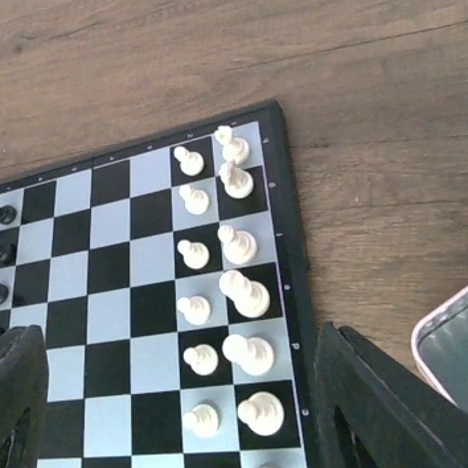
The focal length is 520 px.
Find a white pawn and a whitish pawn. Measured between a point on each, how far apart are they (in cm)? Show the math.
White pawn: at (261, 410), depth ≈ 25.4 cm
Whitish pawn: at (234, 146), depth ≈ 32.6 cm
Gap across the image ≈ 13.5 cm
Depth gap = 32.6 - 25.4 = 7.2 cm
Distance = √(gap across the image² + depth gap²) = √(13.5² + 7.2²) = 15.3 cm
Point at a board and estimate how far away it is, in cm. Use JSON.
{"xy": [97, 276], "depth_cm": 34.2}
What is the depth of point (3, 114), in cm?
48.7
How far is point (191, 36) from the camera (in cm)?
42.3
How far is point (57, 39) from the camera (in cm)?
49.9
